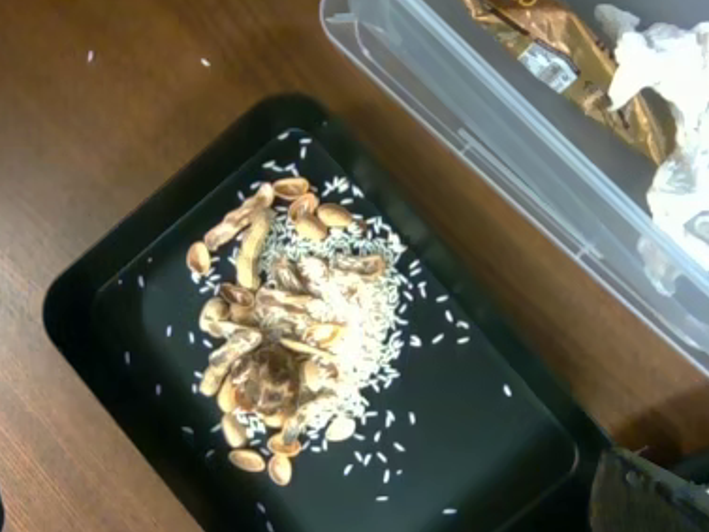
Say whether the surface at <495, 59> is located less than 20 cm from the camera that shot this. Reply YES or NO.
NO
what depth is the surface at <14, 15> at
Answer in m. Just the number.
0.351
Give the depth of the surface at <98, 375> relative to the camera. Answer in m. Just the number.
0.343
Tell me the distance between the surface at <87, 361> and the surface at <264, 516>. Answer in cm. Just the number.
13.6
